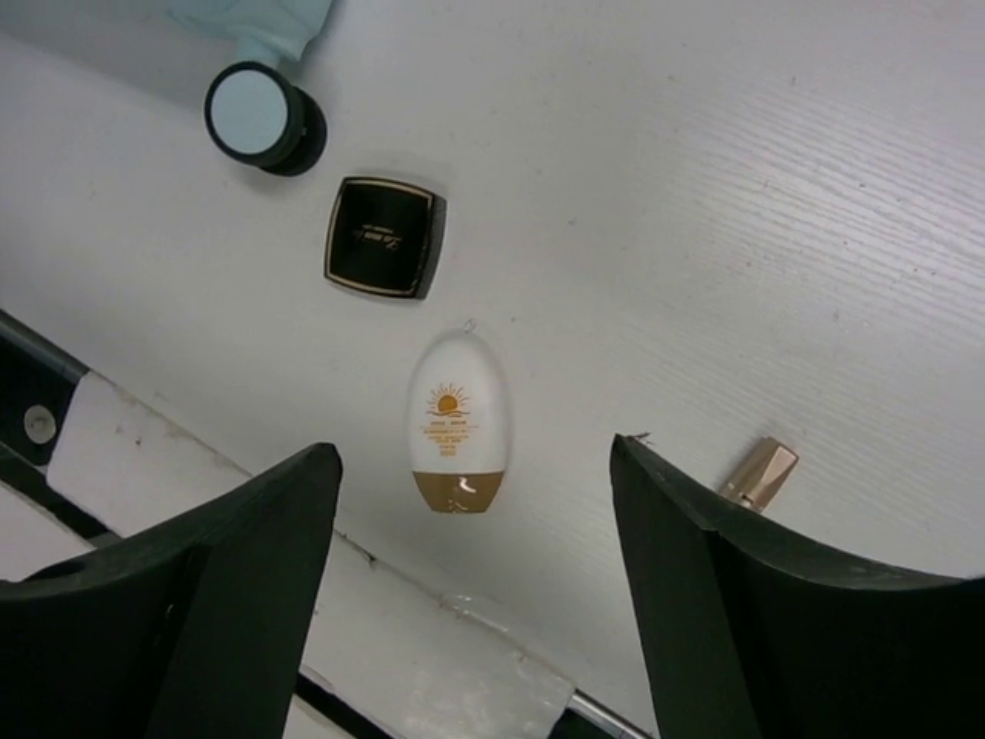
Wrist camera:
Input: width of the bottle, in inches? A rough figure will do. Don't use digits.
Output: two inches
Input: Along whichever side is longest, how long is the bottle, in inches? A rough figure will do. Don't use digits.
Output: four inches
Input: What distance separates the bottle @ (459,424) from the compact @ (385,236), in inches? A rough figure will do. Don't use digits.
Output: five inches
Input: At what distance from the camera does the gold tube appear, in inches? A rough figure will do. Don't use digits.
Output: twelve inches
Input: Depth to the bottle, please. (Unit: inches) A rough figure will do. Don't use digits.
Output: thirteen inches
